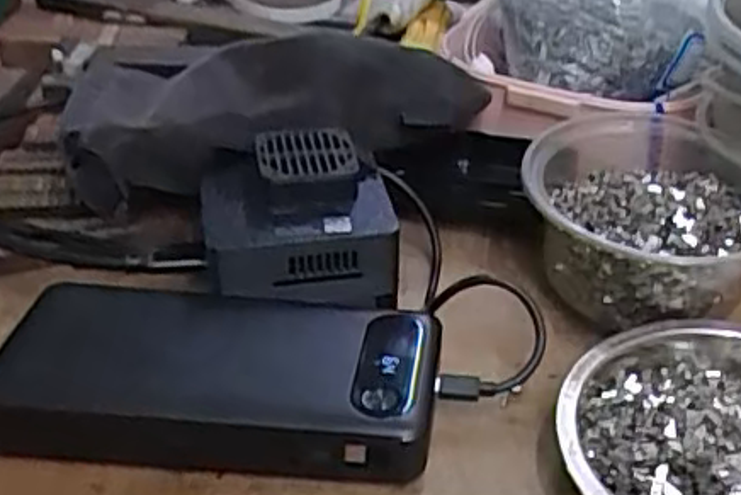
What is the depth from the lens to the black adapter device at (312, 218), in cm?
39.8
